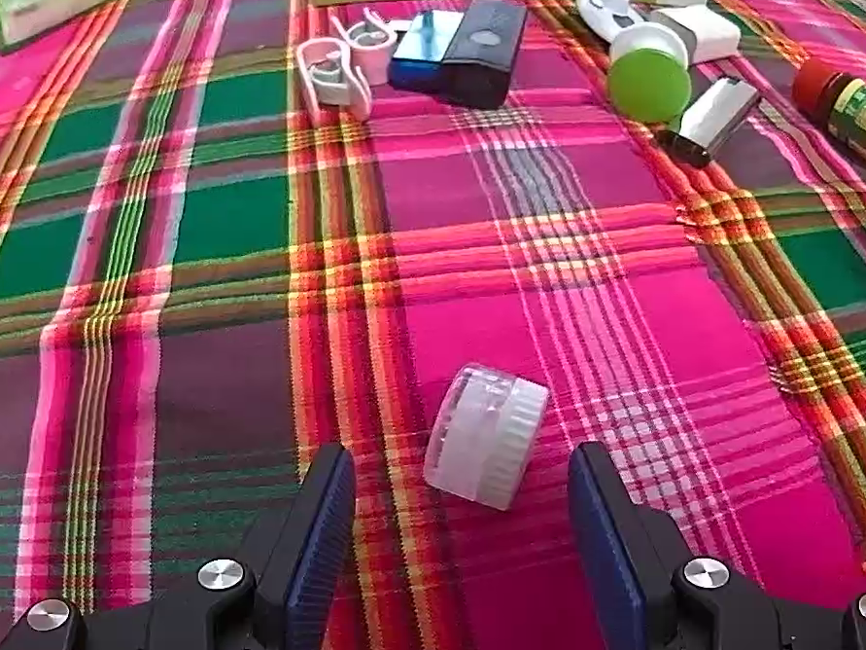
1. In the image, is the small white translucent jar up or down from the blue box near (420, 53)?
down
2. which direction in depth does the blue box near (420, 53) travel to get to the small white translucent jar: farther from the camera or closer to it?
closer
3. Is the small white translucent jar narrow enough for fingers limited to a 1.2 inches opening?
yes
